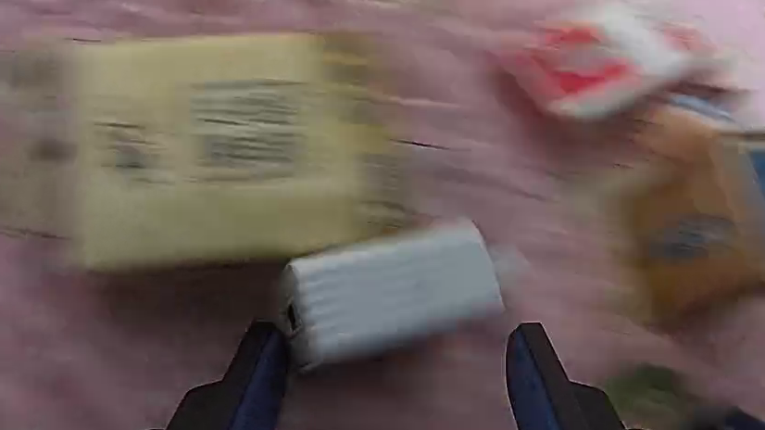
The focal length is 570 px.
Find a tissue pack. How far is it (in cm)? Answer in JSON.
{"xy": [203, 155], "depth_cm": 11.2}
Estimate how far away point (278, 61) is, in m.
0.12
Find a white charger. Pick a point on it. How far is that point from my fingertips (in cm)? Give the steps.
Where the fingertips would meet: at (396, 337), depth ≈ 13.1 cm
White charger: at (392, 303), depth ≈ 11.3 cm
Ahead = object depth − fingertip depth = 11.3 − 13.1 = -1.8 cm
Right of the fingertips ≈ -0.1 cm
Down from the fingertips ≈ -1.2 cm
Straight-line distance = √(ahead² + right² + down²) = √((-1.8)² + (-0.1)² + (-1.2)²) = 2.2 cm
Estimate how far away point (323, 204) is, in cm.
11.6
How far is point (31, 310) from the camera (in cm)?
10.7
